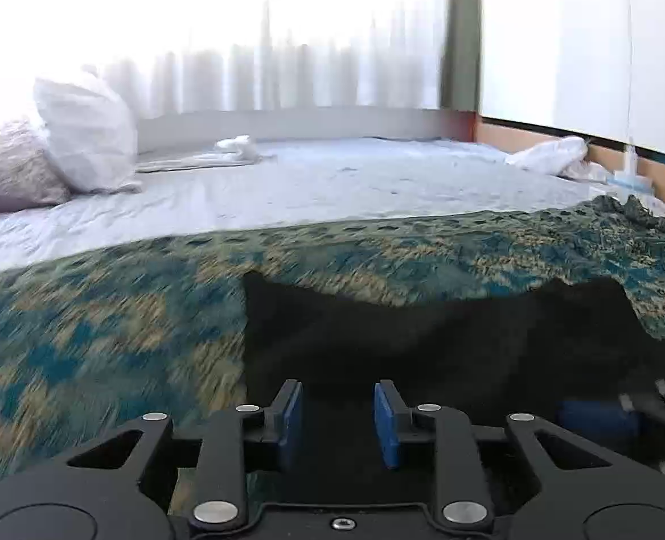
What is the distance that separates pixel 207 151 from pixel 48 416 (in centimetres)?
125.4

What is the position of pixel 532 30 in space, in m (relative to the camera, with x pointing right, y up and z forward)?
(0.750, 0.920, 1.300)

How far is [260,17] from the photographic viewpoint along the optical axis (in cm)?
144.4

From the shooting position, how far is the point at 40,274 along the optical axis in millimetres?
468

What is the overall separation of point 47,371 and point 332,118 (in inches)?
62.85

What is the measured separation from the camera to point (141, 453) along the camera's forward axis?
74 millimetres

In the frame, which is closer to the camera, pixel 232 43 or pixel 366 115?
pixel 232 43

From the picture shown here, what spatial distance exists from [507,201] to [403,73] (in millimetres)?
1161

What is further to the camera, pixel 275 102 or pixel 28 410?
pixel 275 102

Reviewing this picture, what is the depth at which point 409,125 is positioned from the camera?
1814 millimetres

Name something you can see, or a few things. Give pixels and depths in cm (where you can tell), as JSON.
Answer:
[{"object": "wall", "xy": [629, 41], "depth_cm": 91.9}, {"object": "pants", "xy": [430, 337]}]

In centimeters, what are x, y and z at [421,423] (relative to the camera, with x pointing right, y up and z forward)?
(2.2, -3.8, 9.9)

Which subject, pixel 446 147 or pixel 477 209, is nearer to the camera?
pixel 477 209

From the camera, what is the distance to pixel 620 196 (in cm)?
89.1

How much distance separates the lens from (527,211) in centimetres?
74.8

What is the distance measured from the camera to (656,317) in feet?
1.222

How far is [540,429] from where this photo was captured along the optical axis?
0.084 metres

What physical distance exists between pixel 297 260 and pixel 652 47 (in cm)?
121.7
